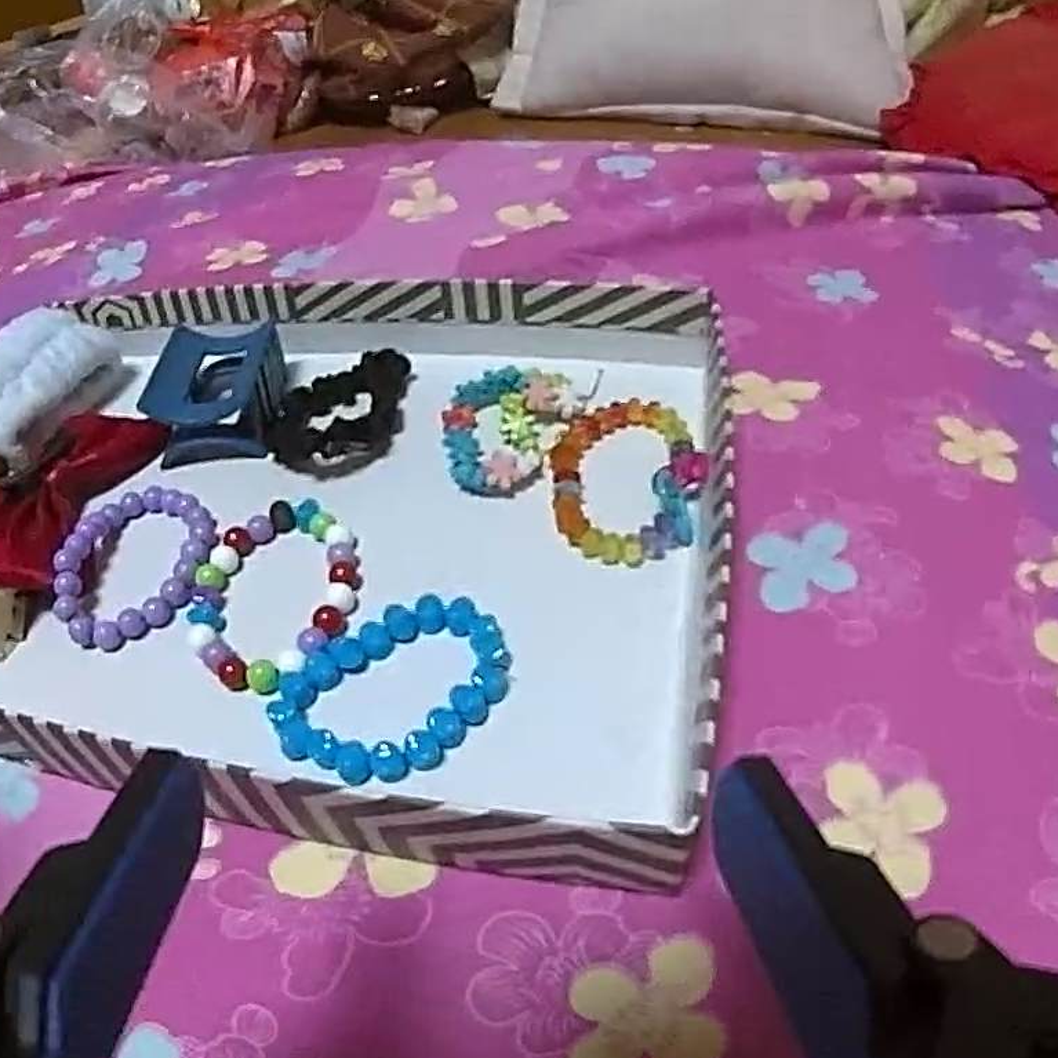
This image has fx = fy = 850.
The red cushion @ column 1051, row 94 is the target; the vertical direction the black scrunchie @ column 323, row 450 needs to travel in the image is up.
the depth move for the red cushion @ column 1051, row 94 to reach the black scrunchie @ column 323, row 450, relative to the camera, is closer
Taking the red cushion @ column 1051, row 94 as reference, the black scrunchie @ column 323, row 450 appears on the left side in the photo.
